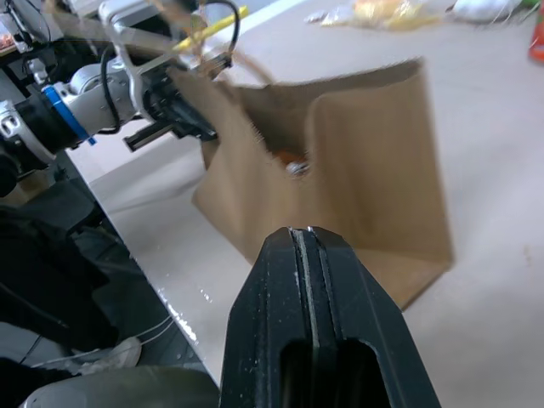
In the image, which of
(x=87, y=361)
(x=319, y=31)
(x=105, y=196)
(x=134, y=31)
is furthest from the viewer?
(x=87, y=361)

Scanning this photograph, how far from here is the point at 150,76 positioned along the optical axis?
0.955ft

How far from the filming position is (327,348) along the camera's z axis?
0.184ft

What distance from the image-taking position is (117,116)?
0.339 meters

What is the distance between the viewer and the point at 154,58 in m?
0.282

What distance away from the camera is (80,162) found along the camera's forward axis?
50.3cm

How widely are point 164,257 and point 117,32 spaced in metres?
0.193

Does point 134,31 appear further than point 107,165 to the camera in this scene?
No

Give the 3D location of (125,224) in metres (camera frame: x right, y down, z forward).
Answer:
(-0.157, 0.022, 0.366)

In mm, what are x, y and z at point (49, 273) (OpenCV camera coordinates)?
(-592, 187, 896)

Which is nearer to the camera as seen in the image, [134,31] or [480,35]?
[134,31]

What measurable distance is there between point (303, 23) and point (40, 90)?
0.527 meters

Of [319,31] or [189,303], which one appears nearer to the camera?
[189,303]

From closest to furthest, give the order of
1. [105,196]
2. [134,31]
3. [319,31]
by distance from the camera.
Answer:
[134,31]
[105,196]
[319,31]

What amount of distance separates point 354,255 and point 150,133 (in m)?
0.288

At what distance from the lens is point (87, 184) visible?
44.8 centimetres

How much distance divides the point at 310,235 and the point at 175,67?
0.823 ft

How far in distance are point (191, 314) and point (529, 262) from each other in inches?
9.23

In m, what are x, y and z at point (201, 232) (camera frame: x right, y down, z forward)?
(-0.064, 0.027, 0.322)

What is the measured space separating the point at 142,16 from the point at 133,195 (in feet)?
0.694

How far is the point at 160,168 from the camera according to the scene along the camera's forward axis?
43.3 centimetres

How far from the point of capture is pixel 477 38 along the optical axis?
42.6 centimetres

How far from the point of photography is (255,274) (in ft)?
0.236
